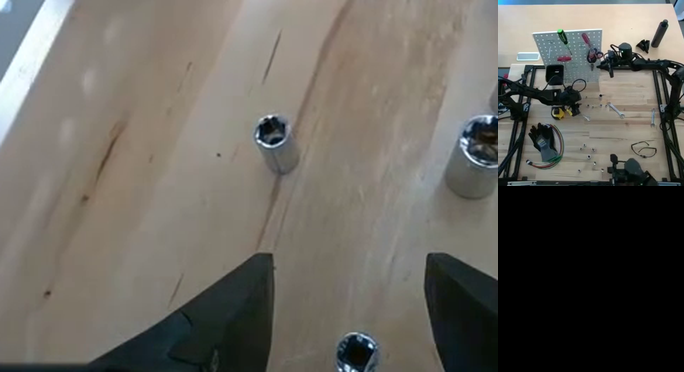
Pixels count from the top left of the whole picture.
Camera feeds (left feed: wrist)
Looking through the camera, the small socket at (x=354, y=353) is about 116 mm away.
